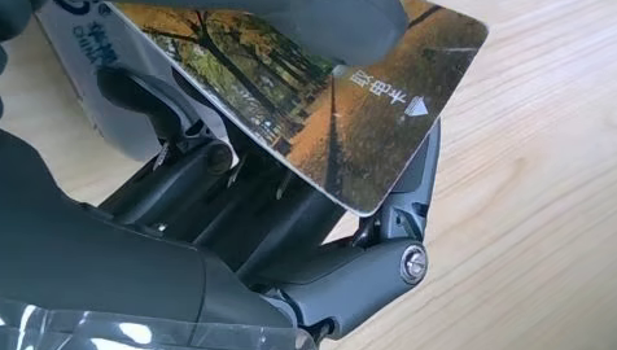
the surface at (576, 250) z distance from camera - 0.319 meters
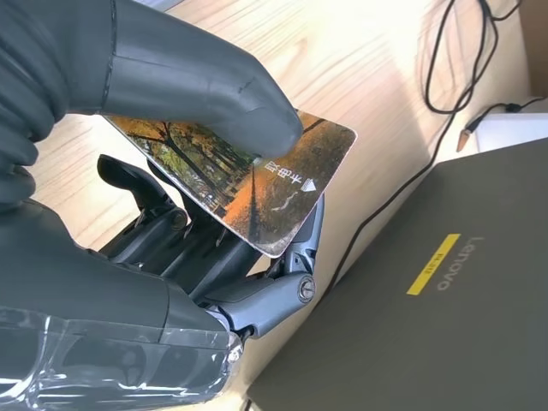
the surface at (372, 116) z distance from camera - 0.380 meters
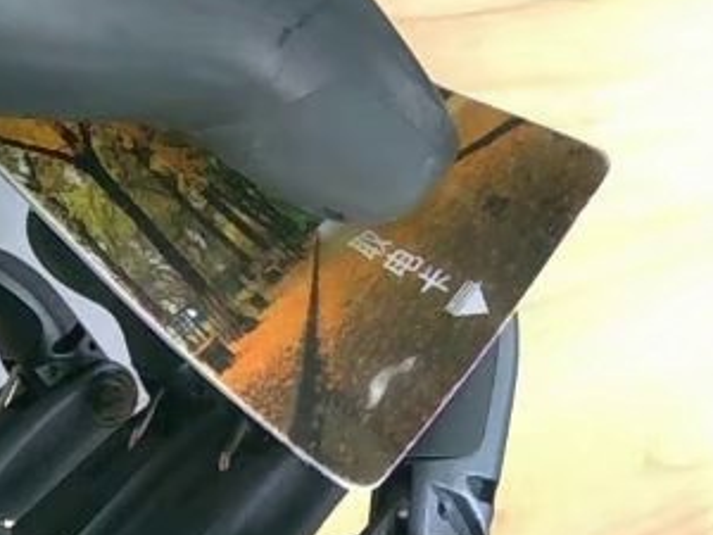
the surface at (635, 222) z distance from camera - 0.358 meters
